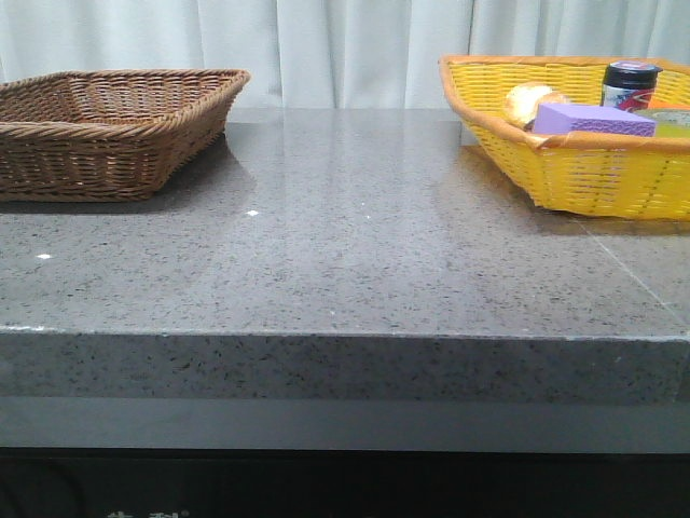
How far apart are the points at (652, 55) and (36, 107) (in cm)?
84.0
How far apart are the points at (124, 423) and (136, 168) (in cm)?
18.6
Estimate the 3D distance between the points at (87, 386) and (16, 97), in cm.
43.7
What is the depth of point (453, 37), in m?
0.784
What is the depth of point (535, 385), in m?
0.259
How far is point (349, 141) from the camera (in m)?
0.854
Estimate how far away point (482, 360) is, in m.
0.254
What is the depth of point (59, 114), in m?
0.624
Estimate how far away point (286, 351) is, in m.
0.255
